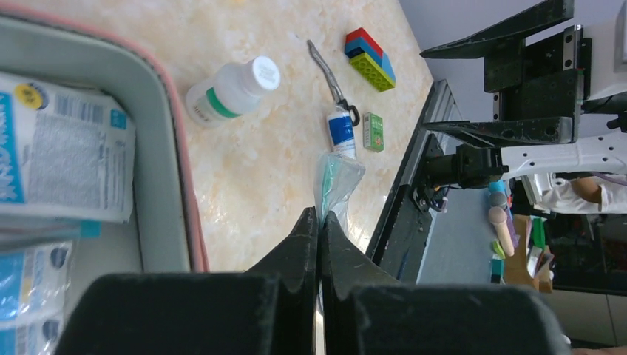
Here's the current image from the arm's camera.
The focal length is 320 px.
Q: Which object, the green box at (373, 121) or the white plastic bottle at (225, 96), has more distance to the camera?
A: That would be the green box.
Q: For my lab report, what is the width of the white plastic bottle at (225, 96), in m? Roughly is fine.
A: 0.04 m or so.
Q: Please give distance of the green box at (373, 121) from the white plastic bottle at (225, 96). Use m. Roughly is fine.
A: That's roughly 0.31 m.
